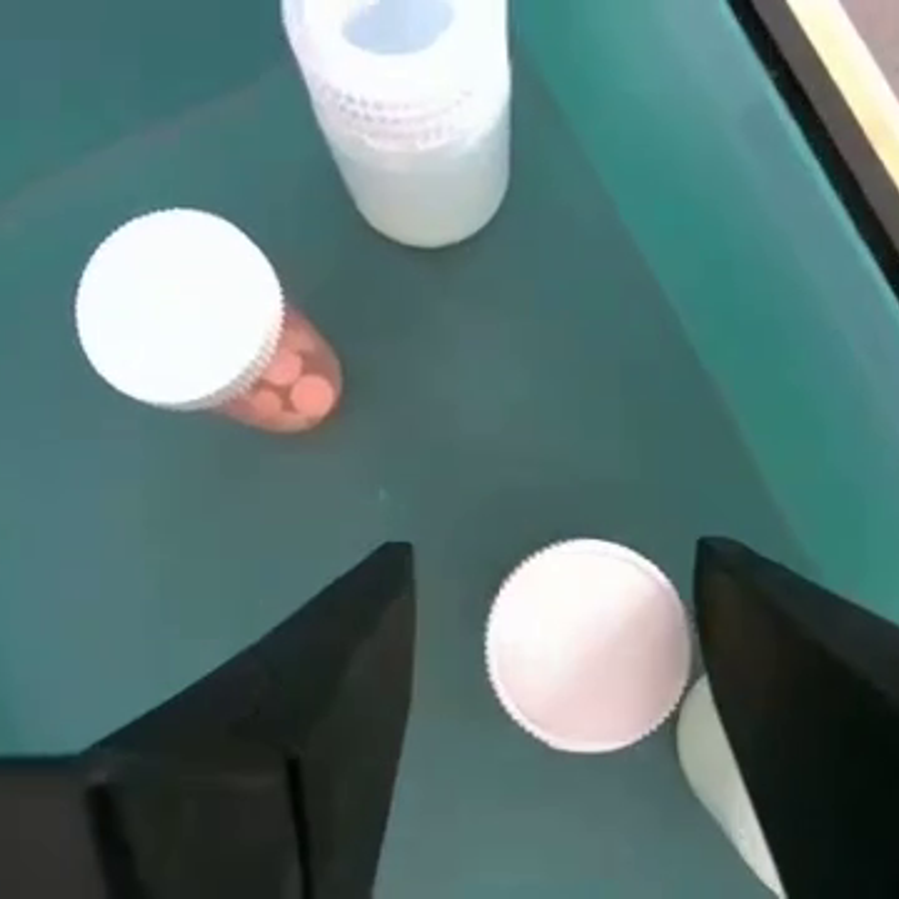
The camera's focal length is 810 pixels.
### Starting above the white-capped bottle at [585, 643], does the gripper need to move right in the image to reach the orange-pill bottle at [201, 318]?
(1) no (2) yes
(1) no

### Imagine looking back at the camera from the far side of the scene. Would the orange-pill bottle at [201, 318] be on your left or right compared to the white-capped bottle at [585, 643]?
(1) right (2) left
(1) right

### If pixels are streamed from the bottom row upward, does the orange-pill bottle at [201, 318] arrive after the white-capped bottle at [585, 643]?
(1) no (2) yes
(2) yes

